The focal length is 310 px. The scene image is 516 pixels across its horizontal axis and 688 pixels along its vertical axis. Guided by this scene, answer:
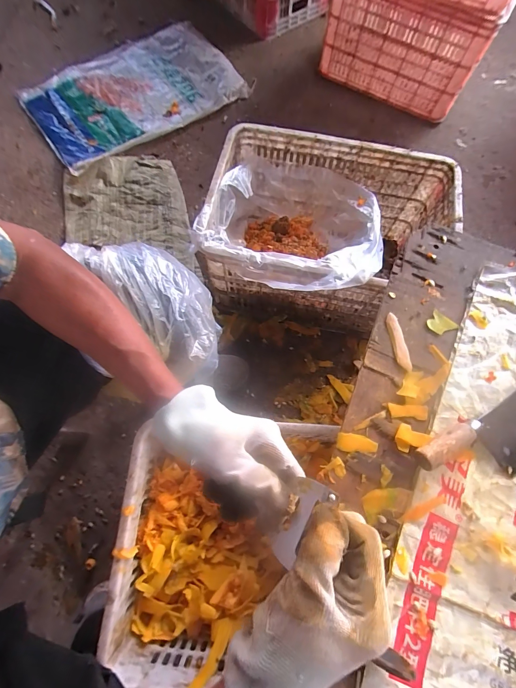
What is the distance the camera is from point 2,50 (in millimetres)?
1108

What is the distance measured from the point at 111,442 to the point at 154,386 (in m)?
0.593

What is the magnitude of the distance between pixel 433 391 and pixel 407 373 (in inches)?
1.69

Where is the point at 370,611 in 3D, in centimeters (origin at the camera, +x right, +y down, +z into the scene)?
(6.5, 15.4, 17.8)

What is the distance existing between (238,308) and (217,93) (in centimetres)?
79.1

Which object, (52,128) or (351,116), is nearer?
(52,128)

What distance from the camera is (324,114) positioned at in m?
1.169

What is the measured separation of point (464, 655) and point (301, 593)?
34.8 cm

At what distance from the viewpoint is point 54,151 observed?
101.6 centimetres

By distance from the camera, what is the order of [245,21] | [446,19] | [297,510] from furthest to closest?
[245,21], [446,19], [297,510]

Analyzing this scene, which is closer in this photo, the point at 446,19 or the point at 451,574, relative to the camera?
the point at 451,574

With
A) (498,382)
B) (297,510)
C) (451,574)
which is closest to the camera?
(297,510)

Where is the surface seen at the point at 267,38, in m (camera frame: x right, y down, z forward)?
(0.034, -1.115, 1.137)

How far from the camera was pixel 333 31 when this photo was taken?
1.037m

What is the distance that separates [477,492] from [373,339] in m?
0.241

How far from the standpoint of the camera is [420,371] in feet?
1.519

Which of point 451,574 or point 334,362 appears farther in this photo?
point 334,362

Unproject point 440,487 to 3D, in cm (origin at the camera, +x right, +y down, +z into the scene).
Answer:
(24.1, 19.0, 41.0)

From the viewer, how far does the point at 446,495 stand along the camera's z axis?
40.8 cm

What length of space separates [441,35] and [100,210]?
1.179 m

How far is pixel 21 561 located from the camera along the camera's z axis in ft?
2.281

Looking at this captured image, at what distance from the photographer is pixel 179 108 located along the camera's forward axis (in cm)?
107.9

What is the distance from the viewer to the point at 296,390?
0.814 meters
